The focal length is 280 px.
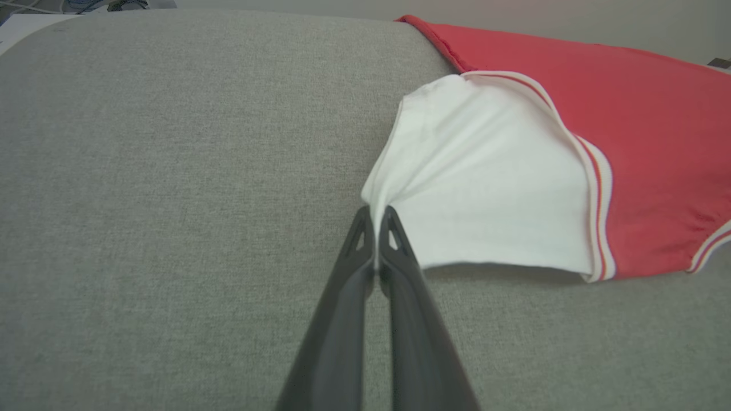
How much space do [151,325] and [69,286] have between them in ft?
0.165

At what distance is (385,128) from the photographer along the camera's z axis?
0.203 metres

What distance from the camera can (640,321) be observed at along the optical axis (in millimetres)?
159

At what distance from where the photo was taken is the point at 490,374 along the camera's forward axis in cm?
13.9

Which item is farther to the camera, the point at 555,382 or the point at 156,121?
the point at 156,121

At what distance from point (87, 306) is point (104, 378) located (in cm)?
3.6

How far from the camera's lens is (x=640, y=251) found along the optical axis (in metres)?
0.179

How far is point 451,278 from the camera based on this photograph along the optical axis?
0.157m

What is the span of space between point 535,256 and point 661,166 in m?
0.156

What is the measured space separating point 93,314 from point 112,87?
0.545 ft

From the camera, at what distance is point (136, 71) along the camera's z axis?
0.211m

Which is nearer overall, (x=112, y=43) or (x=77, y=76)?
(x=77, y=76)

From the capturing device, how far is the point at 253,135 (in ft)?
0.617

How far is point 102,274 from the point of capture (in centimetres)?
13.9

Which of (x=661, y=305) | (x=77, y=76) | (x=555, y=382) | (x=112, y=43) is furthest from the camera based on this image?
(x=112, y=43)

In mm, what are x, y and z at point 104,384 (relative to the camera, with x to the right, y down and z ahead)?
(-118, 85, 118)

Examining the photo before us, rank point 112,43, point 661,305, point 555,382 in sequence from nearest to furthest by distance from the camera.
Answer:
1. point 555,382
2. point 661,305
3. point 112,43

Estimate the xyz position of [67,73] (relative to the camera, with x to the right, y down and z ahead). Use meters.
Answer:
(-0.235, -0.097, 0.207)

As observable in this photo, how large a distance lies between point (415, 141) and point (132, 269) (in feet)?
0.541

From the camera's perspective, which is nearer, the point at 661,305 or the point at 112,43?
the point at 661,305

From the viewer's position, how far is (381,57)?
24.8 cm

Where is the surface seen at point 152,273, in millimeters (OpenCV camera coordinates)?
(-110, 40, 141)

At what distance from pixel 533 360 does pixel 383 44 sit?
0.882ft
